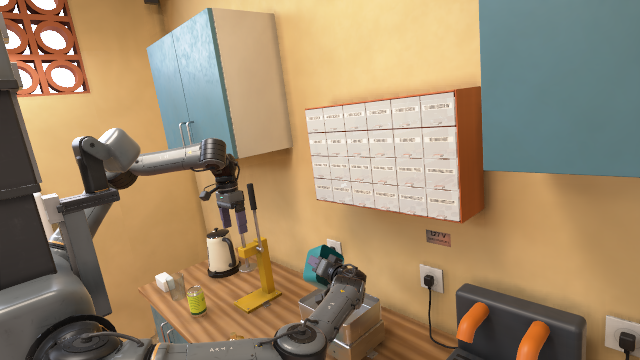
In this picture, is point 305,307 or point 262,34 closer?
point 305,307

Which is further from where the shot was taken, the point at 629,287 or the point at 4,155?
the point at 629,287

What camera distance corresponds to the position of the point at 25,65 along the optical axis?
179.7 cm

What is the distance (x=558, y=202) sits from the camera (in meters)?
0.85

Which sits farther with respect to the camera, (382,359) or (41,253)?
(382,359)

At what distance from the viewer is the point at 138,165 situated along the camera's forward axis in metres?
0.99

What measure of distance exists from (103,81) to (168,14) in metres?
0.57

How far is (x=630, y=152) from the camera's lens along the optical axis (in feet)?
1.65

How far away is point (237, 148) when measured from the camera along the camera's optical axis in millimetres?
1368

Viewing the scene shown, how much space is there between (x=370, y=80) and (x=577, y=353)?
3.036 feet

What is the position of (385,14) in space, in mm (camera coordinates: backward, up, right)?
(-1073, 511, 202)

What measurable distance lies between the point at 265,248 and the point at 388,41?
3.165ft

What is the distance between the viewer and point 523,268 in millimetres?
948

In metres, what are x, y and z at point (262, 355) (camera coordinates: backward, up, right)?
(-0.582, -0.294, -0.096)

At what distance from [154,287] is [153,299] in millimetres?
137

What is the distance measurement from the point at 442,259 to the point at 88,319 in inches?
37.71

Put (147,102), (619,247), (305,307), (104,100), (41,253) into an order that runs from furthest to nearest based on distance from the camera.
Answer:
(147,102) > (104,100) > (305,307) > (619,247) > (41,253)

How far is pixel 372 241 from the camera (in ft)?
4.39

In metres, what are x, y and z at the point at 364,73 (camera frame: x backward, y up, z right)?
(-1.182, 0.363, 0.151)

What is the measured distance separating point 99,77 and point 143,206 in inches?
31.70

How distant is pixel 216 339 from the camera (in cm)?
130.5

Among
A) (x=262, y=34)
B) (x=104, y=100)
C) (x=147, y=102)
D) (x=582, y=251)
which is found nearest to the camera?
(x=582, y=251)

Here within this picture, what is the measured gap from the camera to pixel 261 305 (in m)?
1.48
